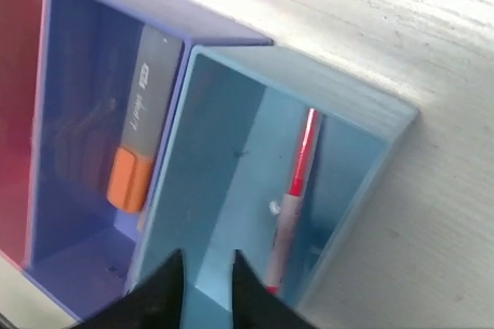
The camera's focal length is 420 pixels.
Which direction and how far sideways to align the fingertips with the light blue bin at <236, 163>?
0.012 m right
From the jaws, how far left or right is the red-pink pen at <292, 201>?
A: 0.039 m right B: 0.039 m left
A
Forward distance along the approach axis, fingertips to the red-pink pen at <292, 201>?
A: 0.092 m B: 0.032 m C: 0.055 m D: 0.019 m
C
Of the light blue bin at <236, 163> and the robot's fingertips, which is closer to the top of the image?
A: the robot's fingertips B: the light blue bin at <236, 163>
B
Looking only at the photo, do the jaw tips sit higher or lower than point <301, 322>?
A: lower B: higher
B
